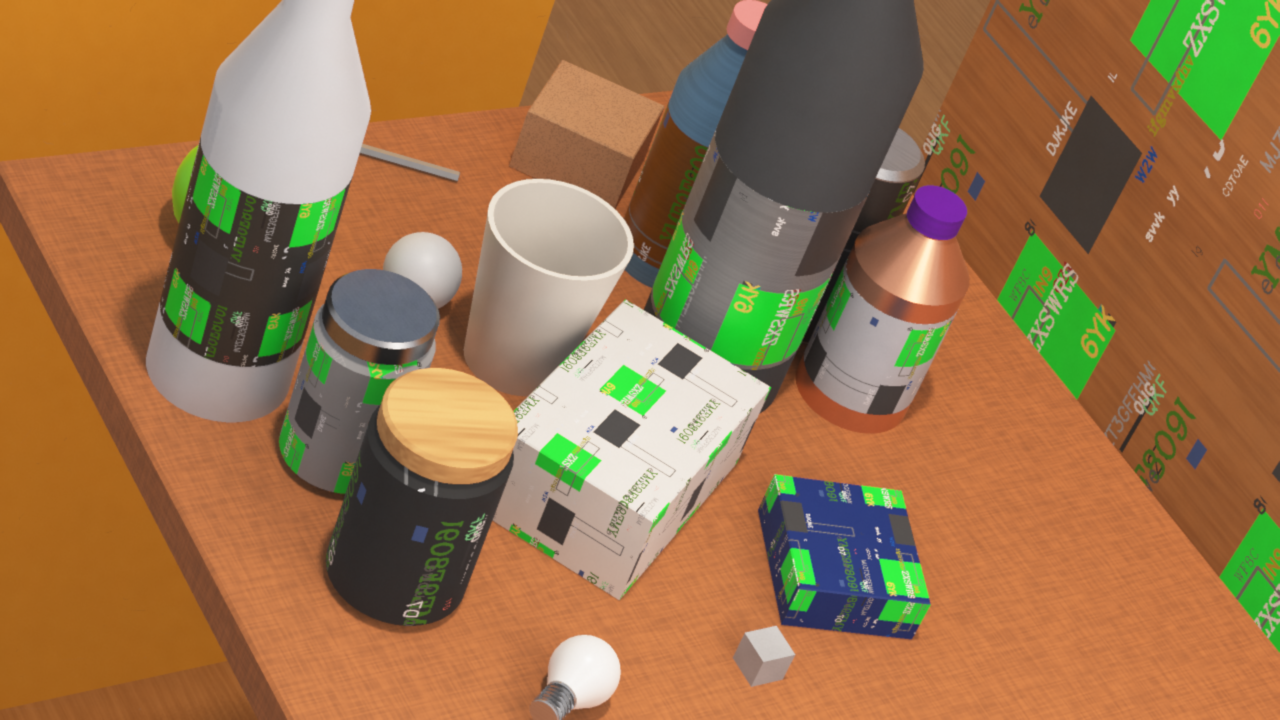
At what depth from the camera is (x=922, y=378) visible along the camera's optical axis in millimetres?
1562

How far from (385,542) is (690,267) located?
0.265 meters

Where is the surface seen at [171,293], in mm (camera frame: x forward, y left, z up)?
(1393, 235, 33)

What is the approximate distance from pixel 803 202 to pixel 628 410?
0.141 m

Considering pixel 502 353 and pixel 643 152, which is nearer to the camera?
pixel 502 353

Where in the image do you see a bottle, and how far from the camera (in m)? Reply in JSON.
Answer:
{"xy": [887, 316], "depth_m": 1.513}

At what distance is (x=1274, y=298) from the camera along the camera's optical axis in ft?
5.550

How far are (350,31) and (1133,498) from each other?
1.849 ft

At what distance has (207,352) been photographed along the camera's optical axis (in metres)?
1.394

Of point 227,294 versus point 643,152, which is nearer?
point 227,294

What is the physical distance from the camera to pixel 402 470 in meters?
1.293

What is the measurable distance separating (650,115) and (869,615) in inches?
14.53

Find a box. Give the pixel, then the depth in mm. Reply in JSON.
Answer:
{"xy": [842, 557], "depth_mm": 1445}

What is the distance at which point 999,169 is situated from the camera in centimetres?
188.9

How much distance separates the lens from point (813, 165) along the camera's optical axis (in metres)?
1.420

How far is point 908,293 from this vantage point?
1.503 metres

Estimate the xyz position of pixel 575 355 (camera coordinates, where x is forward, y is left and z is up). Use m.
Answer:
(1.451, 0.034, 0.002)

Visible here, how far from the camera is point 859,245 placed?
59.92 inches

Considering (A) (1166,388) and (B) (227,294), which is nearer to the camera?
(B) (227,294)
